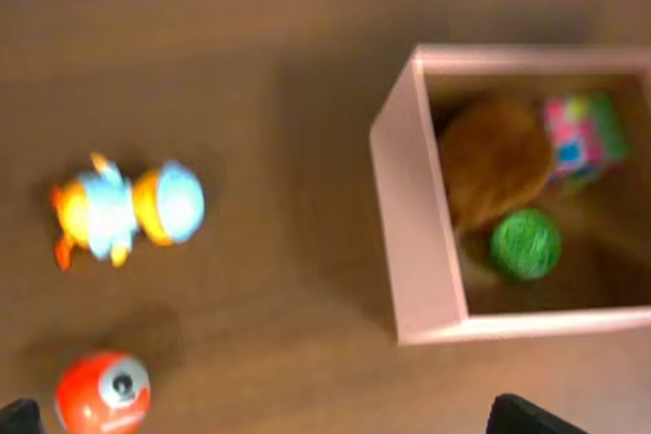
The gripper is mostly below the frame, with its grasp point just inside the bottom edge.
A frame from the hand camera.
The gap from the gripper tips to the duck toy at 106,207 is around 11 in.
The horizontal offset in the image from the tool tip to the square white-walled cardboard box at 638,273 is 11 in to the right.
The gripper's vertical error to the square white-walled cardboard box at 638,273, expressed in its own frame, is 4 in down.
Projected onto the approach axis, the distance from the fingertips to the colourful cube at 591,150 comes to 11 in.
